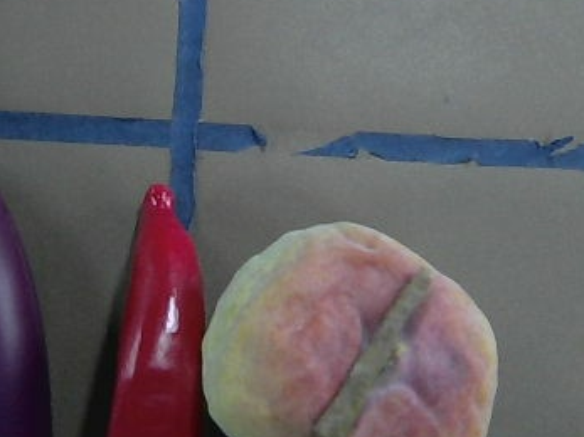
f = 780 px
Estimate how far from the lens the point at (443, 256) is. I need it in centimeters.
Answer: 27.0 cm
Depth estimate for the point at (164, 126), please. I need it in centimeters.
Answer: 26.6 cm
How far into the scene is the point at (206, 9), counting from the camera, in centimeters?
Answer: 27.5 cm
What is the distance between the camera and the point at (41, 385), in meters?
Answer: 0.225 m
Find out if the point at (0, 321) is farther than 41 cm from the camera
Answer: no
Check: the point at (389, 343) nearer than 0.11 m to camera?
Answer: no
